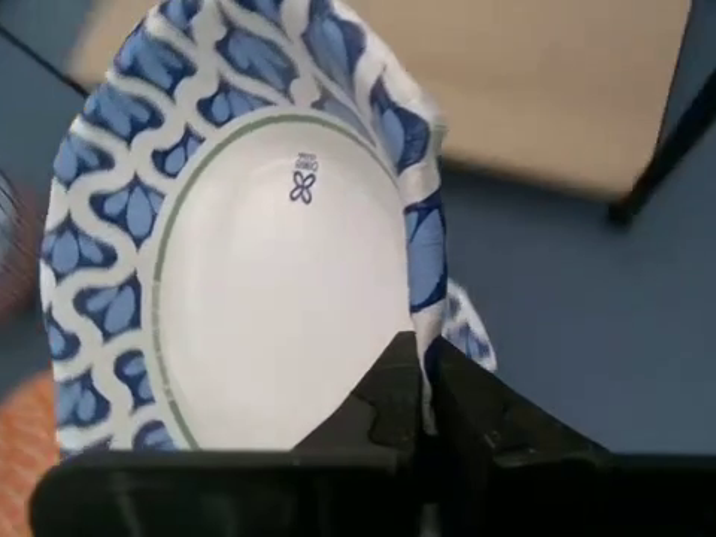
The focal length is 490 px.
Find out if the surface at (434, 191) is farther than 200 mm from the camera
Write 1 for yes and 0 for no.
0
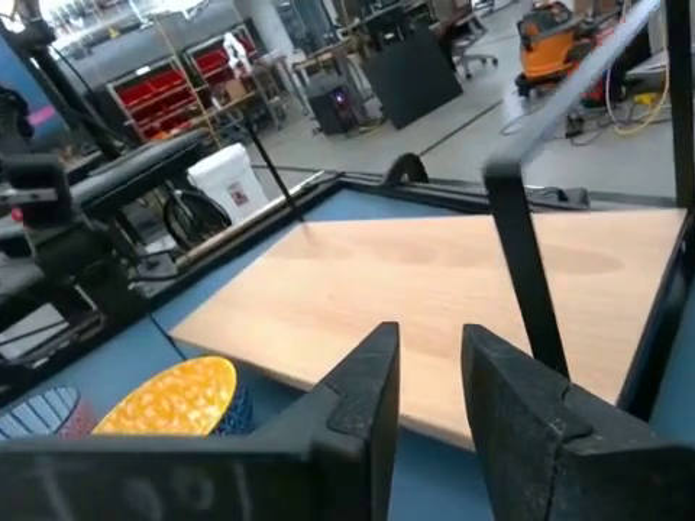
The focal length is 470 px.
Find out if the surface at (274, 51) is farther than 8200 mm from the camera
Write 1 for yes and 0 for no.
0
